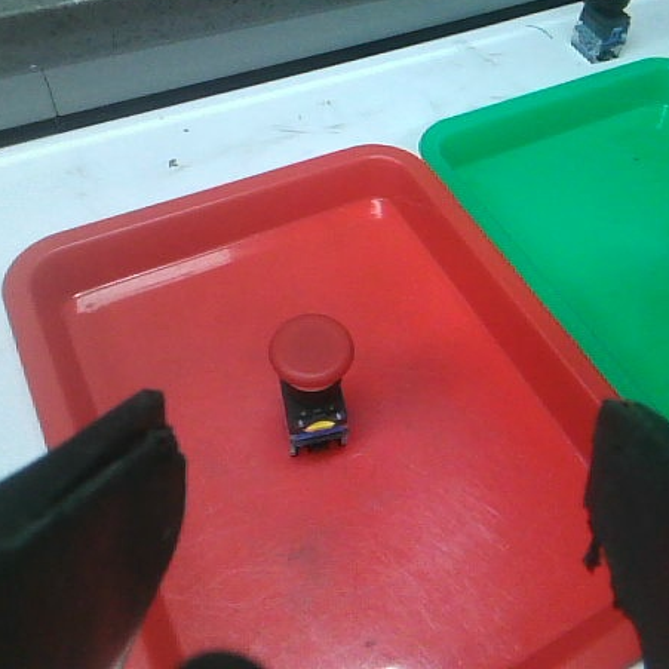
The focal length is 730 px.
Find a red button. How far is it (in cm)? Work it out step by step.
Pixel: (310, 349)
Edge pixels: (276, 369), (348, 333)
Apparent size = √((348 − 276)² + (369 − 333)²) = 80 px
Actual size ≈ 3.6 cm
Distance = focal length × actual size / apparent size = 730 × 3.6 / 80 = 32.9 cm
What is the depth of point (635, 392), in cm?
38.8
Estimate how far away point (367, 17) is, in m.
0.577
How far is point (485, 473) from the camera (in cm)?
37.1
